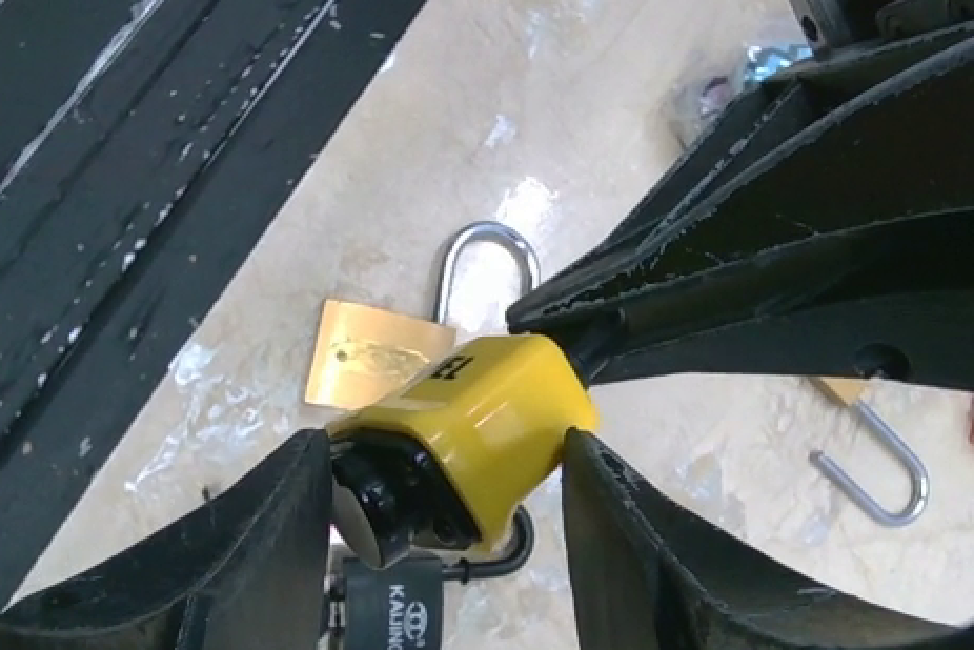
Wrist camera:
To be in line with the smaller black padlock at (386, 615), the fingertips should slide 3 cm to the left.
The smaller black padlock at (386, 615) lies at roughly 37 cm from the camera.
